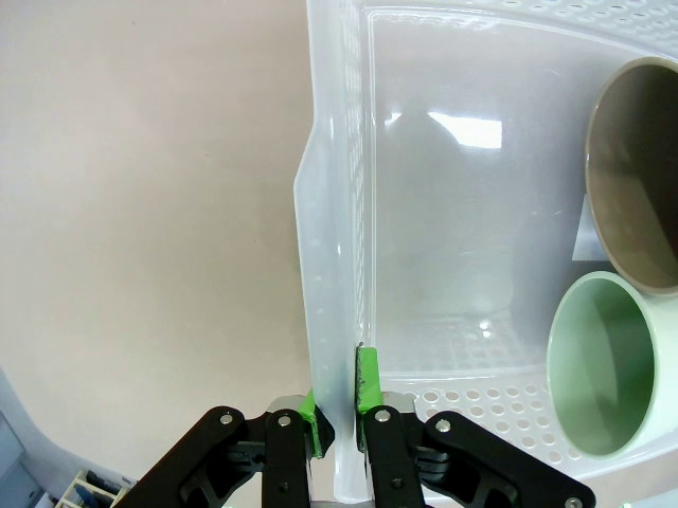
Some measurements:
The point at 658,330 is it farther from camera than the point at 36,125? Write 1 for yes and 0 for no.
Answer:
0
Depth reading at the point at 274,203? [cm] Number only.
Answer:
19.6
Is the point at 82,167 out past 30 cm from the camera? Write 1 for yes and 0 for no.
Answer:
0
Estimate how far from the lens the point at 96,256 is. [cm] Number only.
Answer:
22.9
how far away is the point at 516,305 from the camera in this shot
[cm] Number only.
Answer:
20.9
